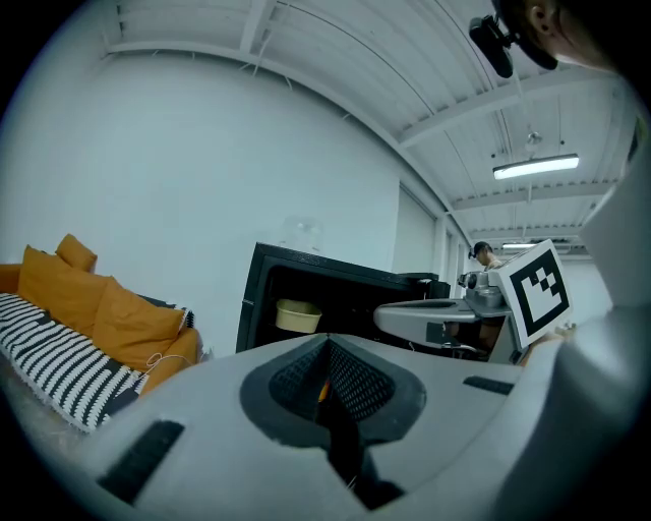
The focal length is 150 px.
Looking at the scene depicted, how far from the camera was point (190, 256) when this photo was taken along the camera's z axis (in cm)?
72.4

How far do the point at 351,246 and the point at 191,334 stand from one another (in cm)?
128.8

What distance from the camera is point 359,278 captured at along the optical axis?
0.288 m

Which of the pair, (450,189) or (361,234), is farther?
(450,189)

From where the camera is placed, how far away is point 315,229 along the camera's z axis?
897mm

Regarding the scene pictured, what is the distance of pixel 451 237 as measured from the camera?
9.001 feet

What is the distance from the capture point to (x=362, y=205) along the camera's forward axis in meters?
1.353

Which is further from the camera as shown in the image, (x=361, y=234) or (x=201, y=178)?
(x=361, y=234)

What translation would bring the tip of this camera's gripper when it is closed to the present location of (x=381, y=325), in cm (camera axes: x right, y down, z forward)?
(5.0, 1.3, 3.3)

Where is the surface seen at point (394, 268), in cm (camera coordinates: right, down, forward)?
(81.4, 9.7, 171.1)

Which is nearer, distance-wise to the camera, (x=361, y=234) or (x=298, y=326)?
(x=298, y=326)

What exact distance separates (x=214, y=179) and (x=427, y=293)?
3.873 feet

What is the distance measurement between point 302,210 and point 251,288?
0.911 meters

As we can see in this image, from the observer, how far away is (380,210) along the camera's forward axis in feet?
4.867

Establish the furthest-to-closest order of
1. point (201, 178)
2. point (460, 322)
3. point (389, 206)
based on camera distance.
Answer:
point (389, 206), point (201, 178), point (460, 322)

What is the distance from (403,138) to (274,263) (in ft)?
6.858

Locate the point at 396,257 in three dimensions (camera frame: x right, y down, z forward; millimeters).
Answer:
(855, -23, 1743)

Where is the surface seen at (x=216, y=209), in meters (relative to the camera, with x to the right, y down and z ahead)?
(-0.658, -0.308, 0.788)

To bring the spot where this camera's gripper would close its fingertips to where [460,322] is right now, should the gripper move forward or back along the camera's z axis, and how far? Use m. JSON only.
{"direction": "back", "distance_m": 0.020}

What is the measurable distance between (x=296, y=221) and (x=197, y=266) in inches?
25.39

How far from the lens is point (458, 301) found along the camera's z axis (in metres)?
0.142

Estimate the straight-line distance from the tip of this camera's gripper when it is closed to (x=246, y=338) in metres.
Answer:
0.217

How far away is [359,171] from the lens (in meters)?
1.347

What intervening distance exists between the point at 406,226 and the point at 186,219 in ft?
7.443

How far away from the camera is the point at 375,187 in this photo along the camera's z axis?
1.452 m

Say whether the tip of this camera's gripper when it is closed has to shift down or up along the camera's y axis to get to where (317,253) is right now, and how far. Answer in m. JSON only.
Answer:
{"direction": "up", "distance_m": 0.088}

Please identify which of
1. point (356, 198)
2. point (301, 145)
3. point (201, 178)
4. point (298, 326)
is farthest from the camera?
point (356, 198)
